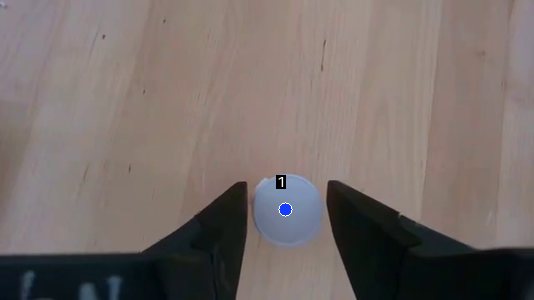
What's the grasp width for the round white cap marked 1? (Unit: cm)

2.6cm

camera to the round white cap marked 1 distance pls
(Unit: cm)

10.3cm

